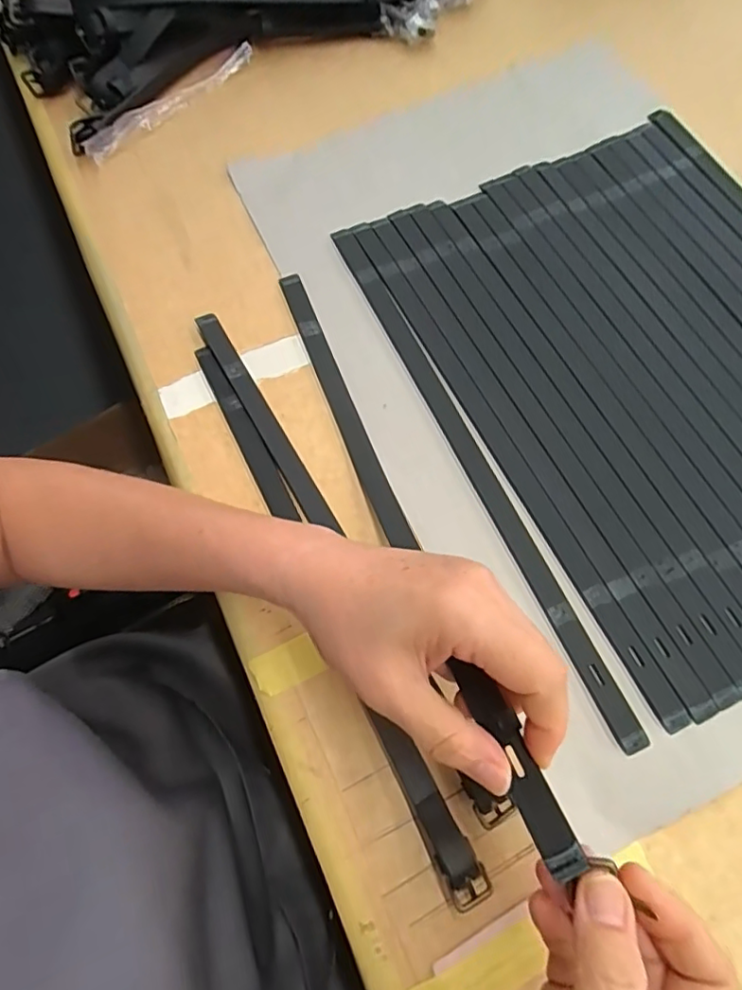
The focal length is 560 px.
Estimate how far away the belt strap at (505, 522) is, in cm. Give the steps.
Endpoints: (350, 231), (644, 750)
Real size ≈ 40.3 cm
Size in the image = sqrt((644 - 350)^2 + (750 - 231)^2) = 596 px
Distance from the camera = focal length * real size / size in the image = 560 * 40.3 / 596 = 37.9 cm
